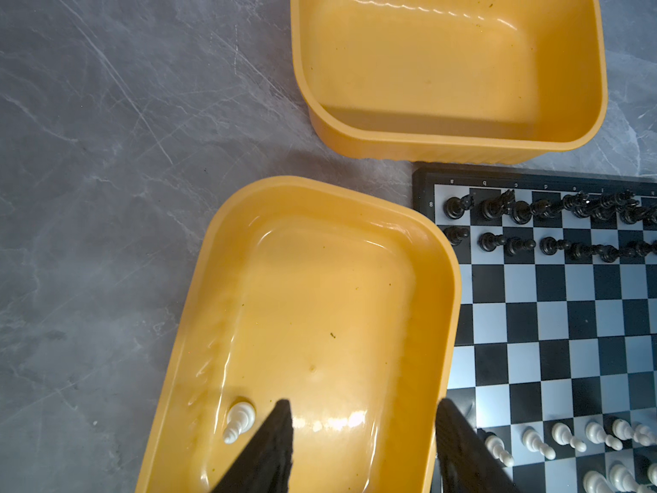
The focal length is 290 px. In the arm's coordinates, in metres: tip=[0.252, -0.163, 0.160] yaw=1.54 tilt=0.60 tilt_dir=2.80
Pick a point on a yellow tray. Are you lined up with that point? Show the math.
Yellow tray: pixel (320, 316)
Spot straight below the gripper: (326, 338)
Error right in the picture ≈ -0.005 m
Error up in the picture ≈ 0.017 m
Picture right, in the arm's axes = (cos(yaw), sin(yaw)) = (cos(1.54), sin(1.54)) = (0.031, 1.000)
Picture up, in the arm's axes = (-sin(yaw), cos(yaw)) = (-1.000, 0.031)
Move = error right × picture right + error up × picture up = -0.005 × (0.031, 1.000) + 0.017 × (-1.000, 0.031) = (-0.017, -0.004) m
Target = tip + move = (0.252, -0.163) + (-0.017, -0.004) = (0.235, -0.167) m
Length of the move = √((-0.017)² + (-0.004)²) = 0.017 m
Lined up (within 0.02 m)? 0.017 < 0.02, so yes
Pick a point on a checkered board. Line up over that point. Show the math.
Checkered board: pixel (568, 352)
Spot straight below the gripper: (326, 338)
Error right in the picture ≈ 0.219 m
Error up in the picture ≈ -0.017 m
Picture right, in the arm's axes = (cos(yaw), sin(yaw)) = (cos(1.54), sin(1.54)) = (0.031, 1.000)
Picture up, in the arm's axes = (-sin(yaw), cos(yaw)) = (-1.000, 0.031)
Move = error right × picture right + error up × picture up = 0.219 × (0.031, 1.000) + (-0.017) × (-1.000, 0.031) = (0.024, 0.218) m
Target = tip + move = (0.252, -0.163) + (0.024, 0.218) = (0.276, 0.055) m
Length of the move = √(0.024² + 0.218²) = 0.219 m
Already lined up (within 0.02 m)? 0.219 ≥ 0.02, so no
